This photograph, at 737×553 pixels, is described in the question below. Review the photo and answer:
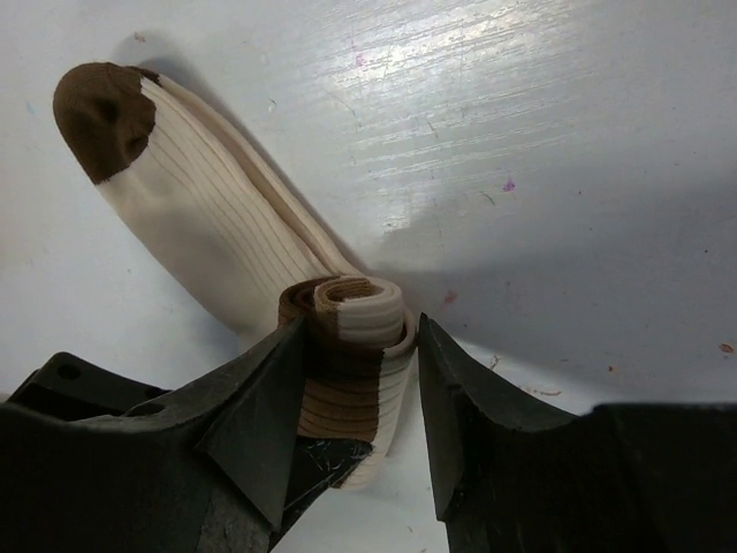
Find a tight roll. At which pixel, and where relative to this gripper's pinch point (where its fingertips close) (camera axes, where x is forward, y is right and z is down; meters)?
[351,346], offset (-0.011, -0.003, 0.003)

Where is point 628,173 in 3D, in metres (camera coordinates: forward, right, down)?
(0.105, 0.059, -0.024)

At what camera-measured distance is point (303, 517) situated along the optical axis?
10.53 inches

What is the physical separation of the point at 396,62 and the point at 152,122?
97mm

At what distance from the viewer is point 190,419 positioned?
2.67 inches

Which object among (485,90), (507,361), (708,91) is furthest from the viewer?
(507,361)

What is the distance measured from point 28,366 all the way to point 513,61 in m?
0.493

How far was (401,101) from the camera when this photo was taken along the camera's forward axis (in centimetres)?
12.6

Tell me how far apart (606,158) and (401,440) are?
136 mm

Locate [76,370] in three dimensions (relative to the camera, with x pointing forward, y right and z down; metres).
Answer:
(0.172, -0.116, 0.037)

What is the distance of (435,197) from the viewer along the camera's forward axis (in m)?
0.133

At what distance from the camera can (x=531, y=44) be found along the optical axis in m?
0.104

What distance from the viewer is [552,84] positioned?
0.345 ft

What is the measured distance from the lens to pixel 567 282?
0.407ft

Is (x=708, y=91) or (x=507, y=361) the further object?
(x=507, y=361)

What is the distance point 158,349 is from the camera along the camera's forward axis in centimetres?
26.6

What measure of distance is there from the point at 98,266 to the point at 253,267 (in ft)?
0.455

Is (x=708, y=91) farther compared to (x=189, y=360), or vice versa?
(x=189, y=360)
